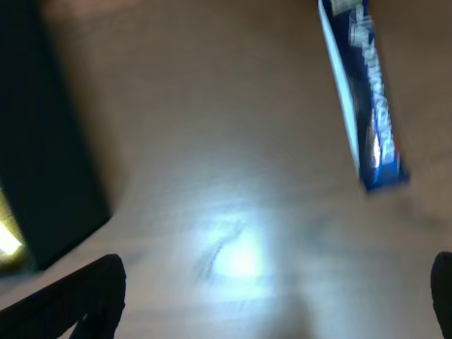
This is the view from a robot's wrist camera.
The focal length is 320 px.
In which lateral direction, left or right, does the Eclipse packet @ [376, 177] sit relative to the gripper? Right, no doubt.
What distance along the pointing axis separates the jaws from the Eclipse packet in centimeters? Roughly 12.1 centimeters.
